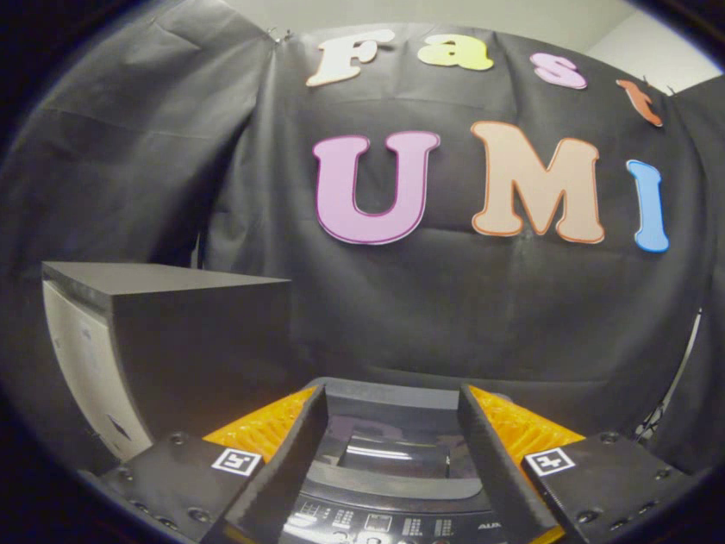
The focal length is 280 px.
The range from the camera to the booth wall at column 490, row 329 is fifty-one centimetres.
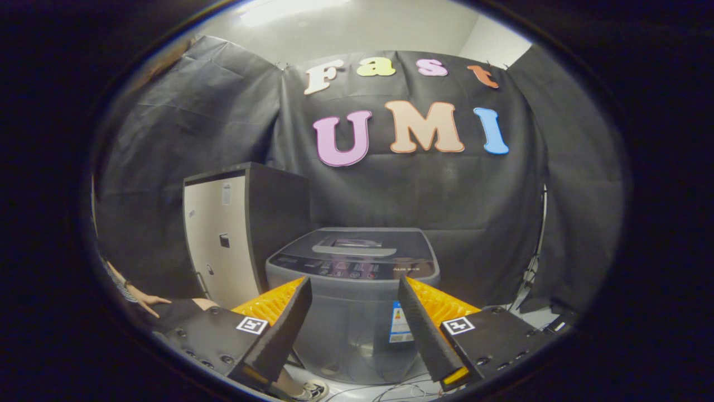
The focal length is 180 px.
The range from the camera to the tall cabinet at column 234, row 234 is thirty-four centimetres.
